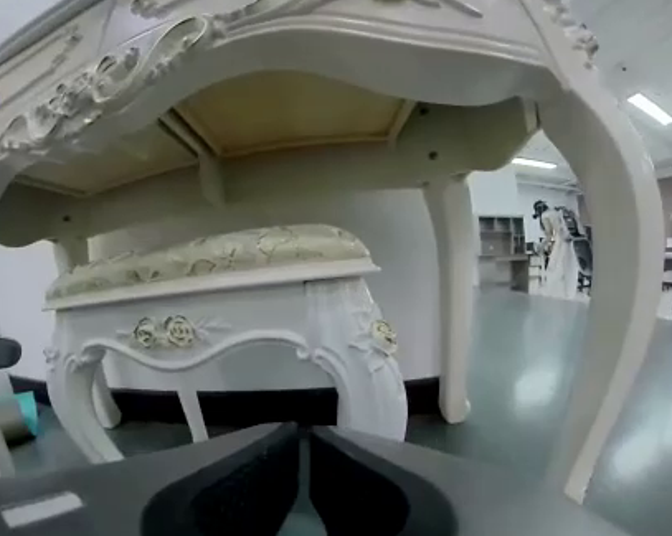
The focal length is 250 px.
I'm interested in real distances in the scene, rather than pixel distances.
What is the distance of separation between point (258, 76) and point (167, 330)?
0.932ft

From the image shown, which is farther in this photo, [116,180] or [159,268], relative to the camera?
[116,180]

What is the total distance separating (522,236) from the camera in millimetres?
3211

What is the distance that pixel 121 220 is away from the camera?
0.444 metres

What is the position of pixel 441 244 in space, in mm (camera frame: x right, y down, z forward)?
(215, -49, 497)

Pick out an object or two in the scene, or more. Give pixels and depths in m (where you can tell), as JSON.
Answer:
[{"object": "table", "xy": [271, 4]}, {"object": "matching white stool", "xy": [213, 299], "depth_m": 0.166}]

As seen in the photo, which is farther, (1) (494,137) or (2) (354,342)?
(1) (494,137)

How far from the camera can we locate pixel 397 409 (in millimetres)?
162

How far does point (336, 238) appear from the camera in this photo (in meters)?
0.178

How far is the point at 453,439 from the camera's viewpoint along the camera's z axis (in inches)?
17.57

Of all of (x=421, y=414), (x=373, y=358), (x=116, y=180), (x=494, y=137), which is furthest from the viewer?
(x=421, y=414)

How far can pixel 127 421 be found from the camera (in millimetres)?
483

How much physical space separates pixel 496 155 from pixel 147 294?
0.456 m

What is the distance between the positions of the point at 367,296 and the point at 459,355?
0.413 metres

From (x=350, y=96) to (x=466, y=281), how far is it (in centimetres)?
37.7

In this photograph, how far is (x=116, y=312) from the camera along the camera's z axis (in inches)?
6.51

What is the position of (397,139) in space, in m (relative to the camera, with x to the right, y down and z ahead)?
(0.118, -0.244, 0.452)

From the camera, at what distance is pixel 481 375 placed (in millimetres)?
709
